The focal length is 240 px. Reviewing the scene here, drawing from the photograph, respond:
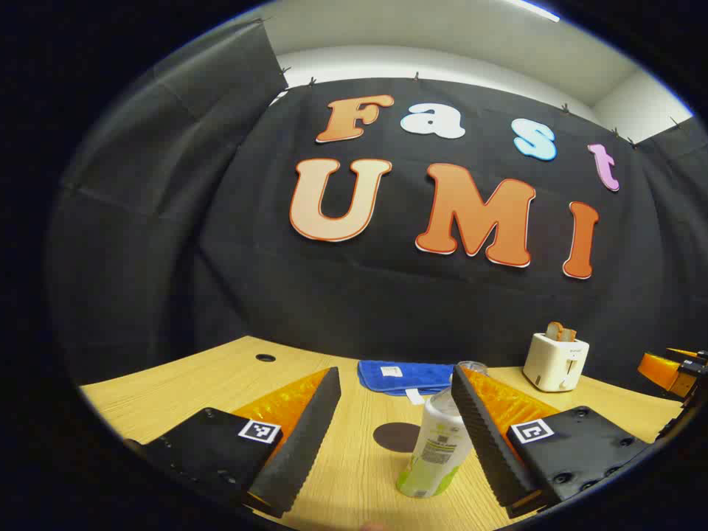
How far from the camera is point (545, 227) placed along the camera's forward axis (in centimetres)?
57.8

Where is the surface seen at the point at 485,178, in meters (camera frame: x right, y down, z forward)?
(0.417, -0.329, 0.636)

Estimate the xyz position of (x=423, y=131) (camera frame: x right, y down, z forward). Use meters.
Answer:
(0.224, -0.545, 0.688)

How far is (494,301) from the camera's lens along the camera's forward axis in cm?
61.2

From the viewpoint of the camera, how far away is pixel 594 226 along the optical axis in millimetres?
494

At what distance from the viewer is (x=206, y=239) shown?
0.776m

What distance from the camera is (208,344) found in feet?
2.458

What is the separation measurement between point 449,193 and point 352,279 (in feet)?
1.362

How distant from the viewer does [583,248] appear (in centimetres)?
51.2

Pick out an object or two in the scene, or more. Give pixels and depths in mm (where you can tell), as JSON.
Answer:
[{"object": "folded blue cloth", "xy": [402, 376], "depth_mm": 535}, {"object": "white toaster", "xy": [555, 361], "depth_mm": 379}, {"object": "water bottle", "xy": [435, 450]}, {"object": "dark round coaster", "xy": [394, 436], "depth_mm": 289}, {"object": "wooden worktop", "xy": [166, 383]}]

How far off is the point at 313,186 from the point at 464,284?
0.588 meters

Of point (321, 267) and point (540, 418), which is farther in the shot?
point (321, 267)

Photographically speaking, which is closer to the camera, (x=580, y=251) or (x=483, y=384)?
(x=483, y=384)

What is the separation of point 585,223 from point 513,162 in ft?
1.206

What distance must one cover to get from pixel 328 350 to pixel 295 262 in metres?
0.322

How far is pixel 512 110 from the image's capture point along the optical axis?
2.061 feet

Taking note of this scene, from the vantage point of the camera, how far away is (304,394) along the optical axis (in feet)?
0.351
